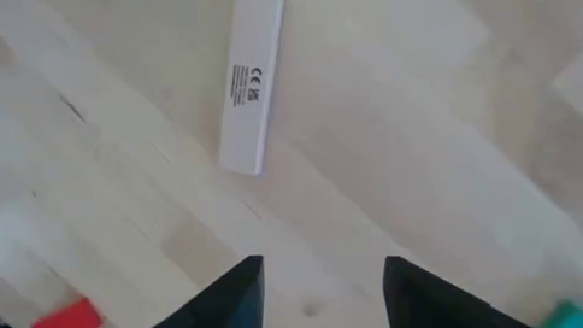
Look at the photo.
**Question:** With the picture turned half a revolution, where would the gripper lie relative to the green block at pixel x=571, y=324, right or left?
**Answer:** right

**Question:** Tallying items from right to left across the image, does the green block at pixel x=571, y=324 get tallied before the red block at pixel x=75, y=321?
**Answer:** yes

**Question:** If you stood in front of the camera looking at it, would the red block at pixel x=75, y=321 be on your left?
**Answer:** no

